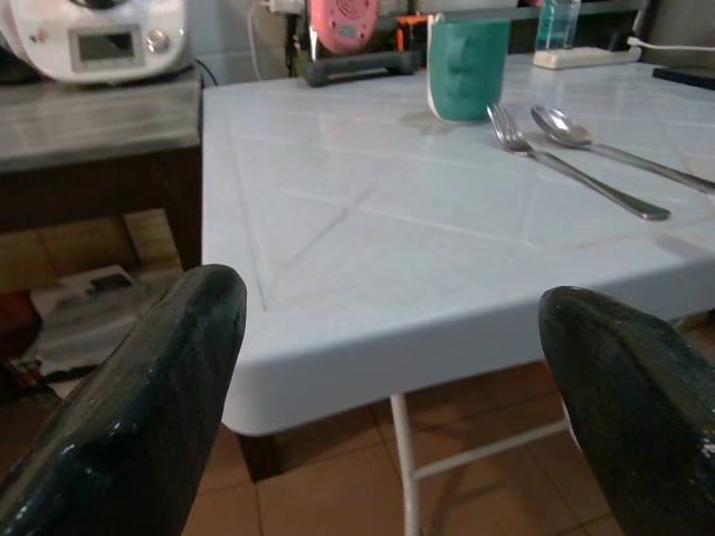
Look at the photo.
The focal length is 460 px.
What depth would a depth sensor at the camera report for the point at (x=63, y=153)?
a. 0.270 metres b. 0.487 metres
b. 0.487 metres
Is the point at (x=80, y=37) nearer to the camera than the point at (x=448, y=29), or the other way round?
a. the point at (x=80, y=37) b. the point at (x=448, y=29)
b. the point at (x=448, y=29)
Compared with the point at (x=322, y=82), is the point at (x=428, y=370) farther from the camera?
a. No b. Yes
a. No
How far off is the point at (x=370, y=442) from whoever took this picture?
a. 0.465 metres b. 0.944 metres
b. 0.944 metres
